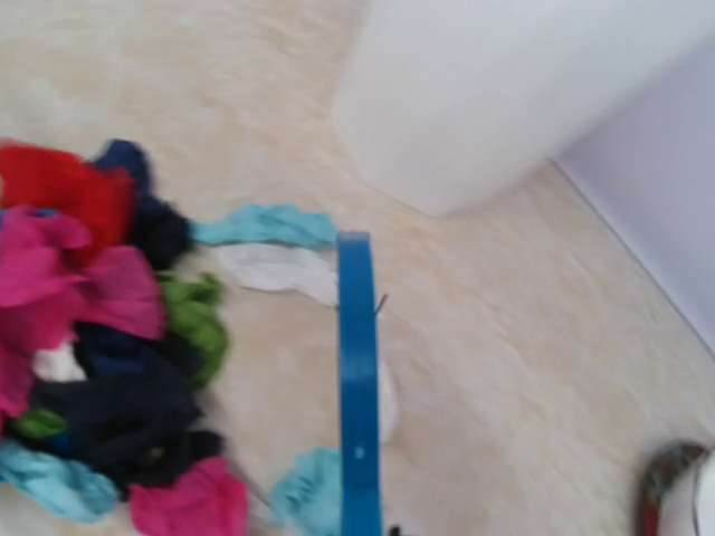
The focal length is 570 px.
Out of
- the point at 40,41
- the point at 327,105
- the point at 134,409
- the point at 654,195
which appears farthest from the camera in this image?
the point at 654,195

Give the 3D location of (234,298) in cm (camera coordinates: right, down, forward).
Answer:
(-6.8, 1.7, 32.3)

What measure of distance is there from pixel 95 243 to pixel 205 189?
0.354 ft

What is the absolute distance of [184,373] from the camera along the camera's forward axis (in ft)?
0.89

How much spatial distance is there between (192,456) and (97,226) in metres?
0.12

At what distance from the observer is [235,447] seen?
28.0 cm

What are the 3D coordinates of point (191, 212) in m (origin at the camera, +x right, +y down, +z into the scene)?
(-0.098, -0.034, 0.340)

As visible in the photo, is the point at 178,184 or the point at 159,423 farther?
the point at 178,184

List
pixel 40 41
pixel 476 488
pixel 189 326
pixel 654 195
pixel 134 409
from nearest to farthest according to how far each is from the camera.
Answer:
pixel 134 409 → pixel 189 326 → pixel 476 488 → pixel 40 41 → pixel 654 195

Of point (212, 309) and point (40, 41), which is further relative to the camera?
point (40, 41)

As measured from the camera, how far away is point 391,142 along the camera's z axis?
1.243 feet

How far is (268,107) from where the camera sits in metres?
0.41

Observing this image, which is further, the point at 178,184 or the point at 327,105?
the point at 327,105

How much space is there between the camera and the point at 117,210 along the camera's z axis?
0.889 ft

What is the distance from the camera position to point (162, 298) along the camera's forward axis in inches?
11.09

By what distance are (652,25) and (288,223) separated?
0.766ft

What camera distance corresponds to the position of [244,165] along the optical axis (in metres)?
0.38

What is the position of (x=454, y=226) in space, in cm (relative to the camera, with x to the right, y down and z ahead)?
(7.9, -3.3, 43.6)

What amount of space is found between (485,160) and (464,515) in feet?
0.73

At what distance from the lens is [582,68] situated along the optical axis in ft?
0.95

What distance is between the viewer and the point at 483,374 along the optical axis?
374mm

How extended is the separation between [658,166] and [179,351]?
0.47 metres

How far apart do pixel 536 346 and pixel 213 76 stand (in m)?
0.31
